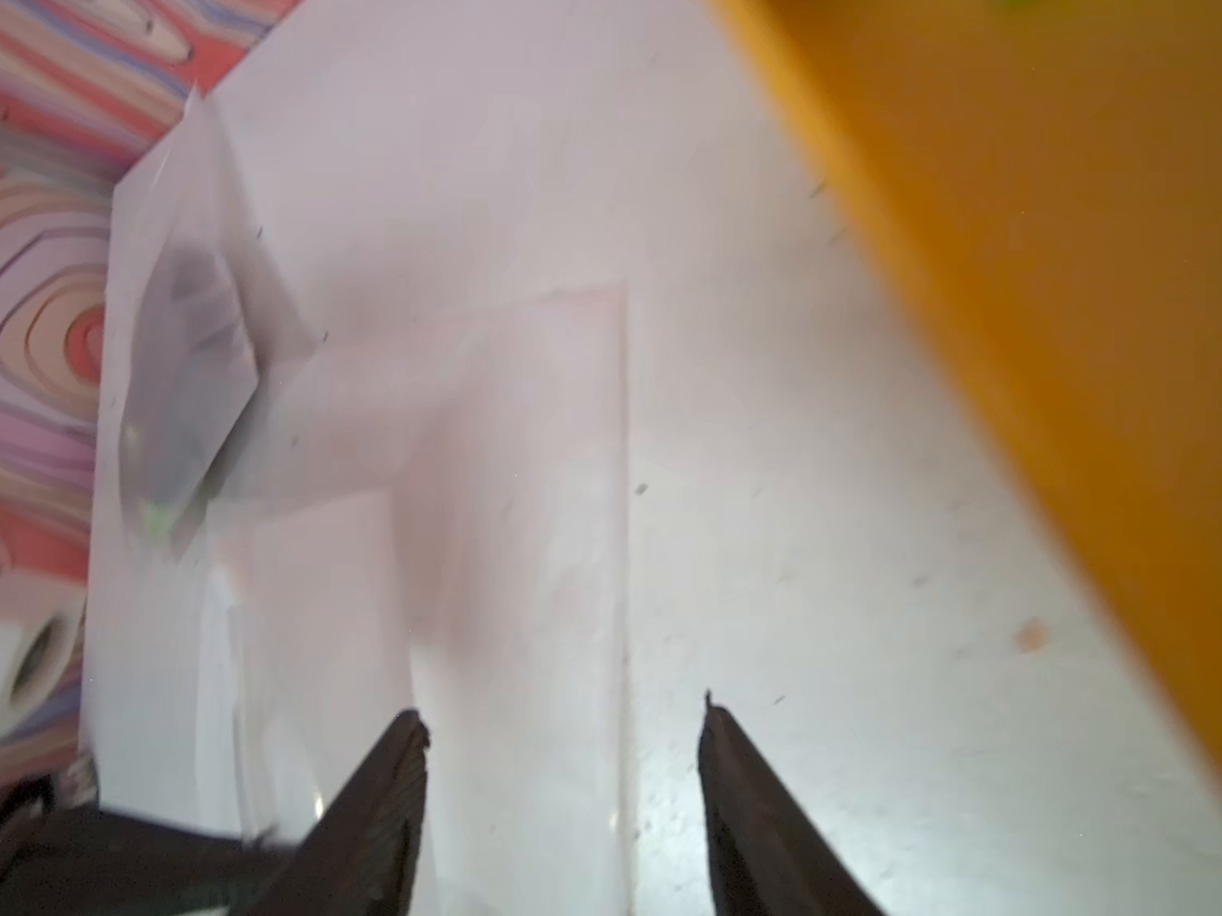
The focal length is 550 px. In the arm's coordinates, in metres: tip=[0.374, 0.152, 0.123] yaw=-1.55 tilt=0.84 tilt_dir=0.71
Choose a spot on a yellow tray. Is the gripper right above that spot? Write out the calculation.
Yellow tray: at (1095, 159)
Where the gripper would land: (758, 630)
Gap right in the picture ≈ 0.095 m
Gap up in the picture ≈ 0.122 m
Picture right, in the arm's axes = (cos(yaw), sin(yaw)) = (cos(-1.55), sin(-1.55)) = (0.021, -1.000)
Picture up, in the arm's axes = (-sin(yaw), cos(yaw)) = (1.000, 0.021)
Move = gap right * picture right + gap up * picture up = 0.095 * (0.021, -1.000) + 0.122 * (1.000, 0.021) = (0.124, -0.092) m
New position = tip + move = (0.374, 0.152) + (0.124, -0.092) = (0.498, 0.060) m
Length of the move = sqrt(0.124^2 + (-0.092)^2) = 0.154 m
Lined up (within 0.02 m)? 0.154 >= 0.02, so no
